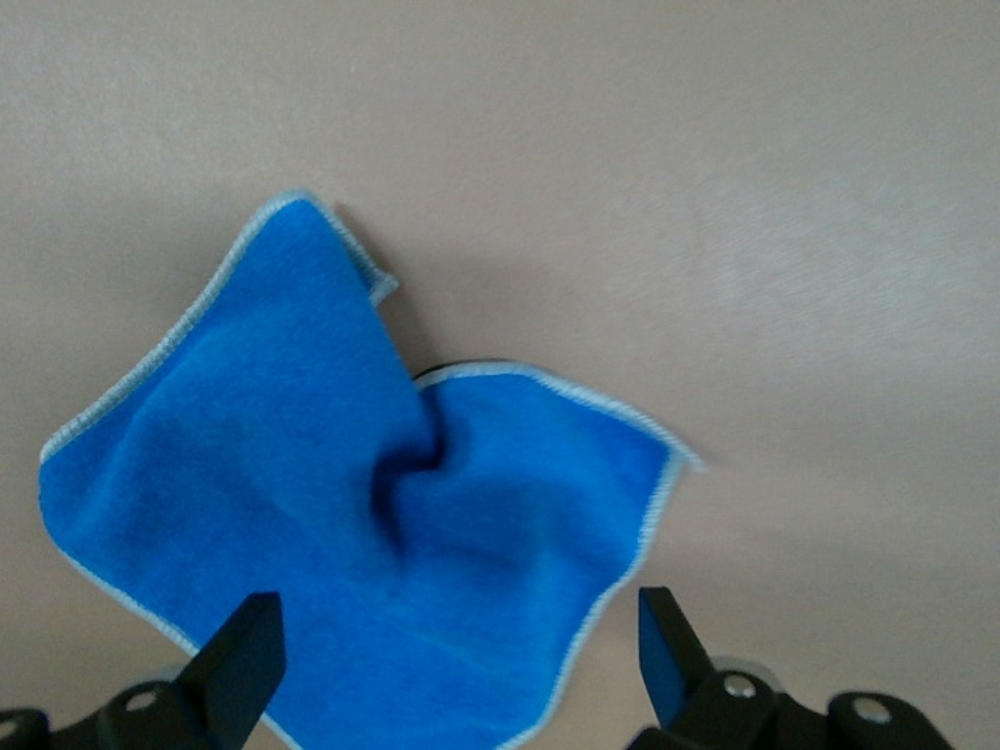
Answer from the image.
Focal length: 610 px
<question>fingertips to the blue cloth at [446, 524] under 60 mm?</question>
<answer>yes</answer>
